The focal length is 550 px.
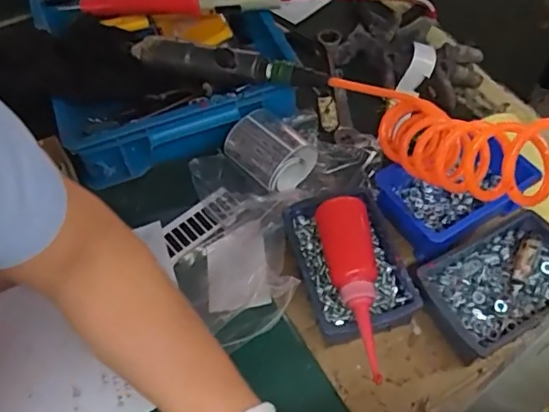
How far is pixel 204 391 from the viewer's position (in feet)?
1.218

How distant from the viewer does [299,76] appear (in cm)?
59.1

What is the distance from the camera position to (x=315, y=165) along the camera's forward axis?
610 mm

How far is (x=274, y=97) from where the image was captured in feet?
2.052

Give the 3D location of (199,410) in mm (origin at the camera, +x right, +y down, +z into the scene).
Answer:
(-50, 136, 366)

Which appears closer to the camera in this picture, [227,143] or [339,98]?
[227,143]

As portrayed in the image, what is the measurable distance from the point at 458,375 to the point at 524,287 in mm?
101

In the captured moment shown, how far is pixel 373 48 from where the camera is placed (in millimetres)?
727

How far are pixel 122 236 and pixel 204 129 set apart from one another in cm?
25.3

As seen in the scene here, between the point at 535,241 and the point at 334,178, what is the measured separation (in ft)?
0.709

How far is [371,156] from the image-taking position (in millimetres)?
611

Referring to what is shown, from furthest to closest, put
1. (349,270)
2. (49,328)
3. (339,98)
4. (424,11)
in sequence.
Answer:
1. (424,11)
2. (339,98)
3. (49,328)
4. (349,270)

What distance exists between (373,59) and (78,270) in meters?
0.491

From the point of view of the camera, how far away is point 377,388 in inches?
19.56

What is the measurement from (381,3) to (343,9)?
0.197 ft

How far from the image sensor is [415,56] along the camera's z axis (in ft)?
2.246

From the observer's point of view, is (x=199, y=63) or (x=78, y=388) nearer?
(x=78, y=388)

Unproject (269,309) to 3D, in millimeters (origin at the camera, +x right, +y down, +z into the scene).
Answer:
(-5, 101, 538)

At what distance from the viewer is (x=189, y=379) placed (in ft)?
1.224

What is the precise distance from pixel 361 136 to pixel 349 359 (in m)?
0.259

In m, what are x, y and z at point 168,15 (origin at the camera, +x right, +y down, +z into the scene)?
(-0.139, -0.251, 0.723)

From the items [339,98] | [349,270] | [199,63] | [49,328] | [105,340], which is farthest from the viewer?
[339,98]

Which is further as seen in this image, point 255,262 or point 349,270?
point 255,262
